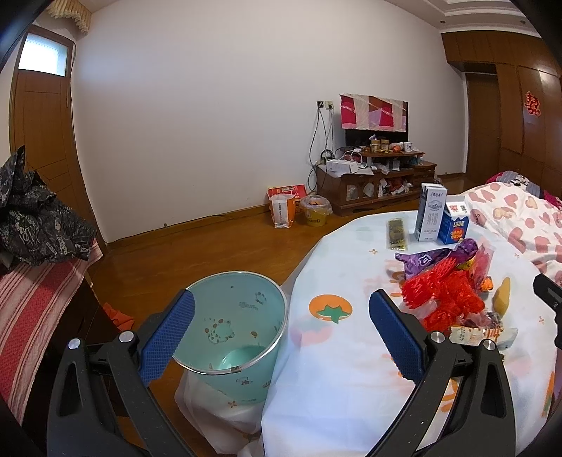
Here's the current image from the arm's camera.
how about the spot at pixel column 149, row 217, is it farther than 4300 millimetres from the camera no
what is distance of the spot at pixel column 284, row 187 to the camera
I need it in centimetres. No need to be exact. The depth of the spot at pixel column 284, row 187 is 207 centimetres.
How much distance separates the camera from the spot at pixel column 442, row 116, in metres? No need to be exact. From where the picture was taken, the spot at pixel column 442, row 116 is about 2.36 metres away.
